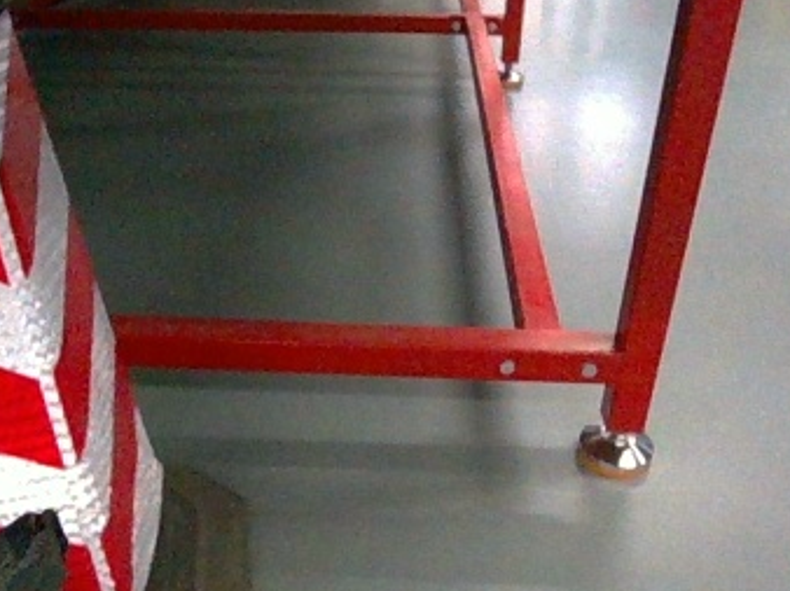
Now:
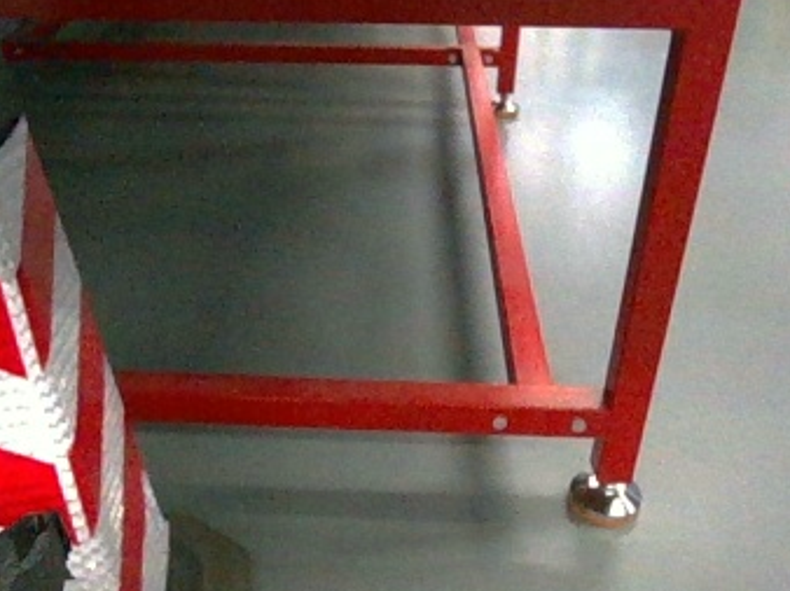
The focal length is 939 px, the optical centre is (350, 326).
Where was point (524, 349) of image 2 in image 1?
[532, 294]
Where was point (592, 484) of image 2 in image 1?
[602, 434]
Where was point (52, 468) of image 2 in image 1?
[36, 384]
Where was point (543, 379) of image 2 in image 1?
[552, 324]
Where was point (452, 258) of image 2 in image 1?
[456, 219]
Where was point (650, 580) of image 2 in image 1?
[662, 531]
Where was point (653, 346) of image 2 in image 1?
[666, 286]
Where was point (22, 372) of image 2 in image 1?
[3, 278]
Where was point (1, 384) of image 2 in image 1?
out of view
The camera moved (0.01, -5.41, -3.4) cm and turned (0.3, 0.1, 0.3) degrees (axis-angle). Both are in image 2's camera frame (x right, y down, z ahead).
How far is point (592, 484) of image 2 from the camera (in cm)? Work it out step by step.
Match in image 1: (602, 434)
Lens distortion: small
Corrected for the turn = (602, 434) rotated by (-0.3, -0.1, -0.3) degrees = (601, 438)
Shift in y = 438 - 484 = -46 px
Pixels from centre = 438 - 326 = 112 px
Depth = (focal length * move down - pixels from centre * move ahead) / shift = (939 * (-5.41) - 112 * (-3.4)) / (-46) = (-5079.99 - (-380.8)) / (-46) = -4699.19 / (-46) = 102.2 cm
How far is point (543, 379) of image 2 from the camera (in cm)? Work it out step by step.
Match in image 1: (552, 324)
Lens distortion: small
Corrected for the turn = (552, 324) rotated by (-0.3, -0.1, -0.3) degrees = (550, 328)
Shift in y = 328 - 379 = -51 px
Pixels from centre = 328 - 326 = 2 px
Depth = (focal length * move down - pixels from centre * move ahead) / shift = (939 * (-5.41) - 2 * (-3.4)) / (-51) = (-5079.99 - (-6.8)) / (-51) = -5073.19 / (-51) = 99.5 cm
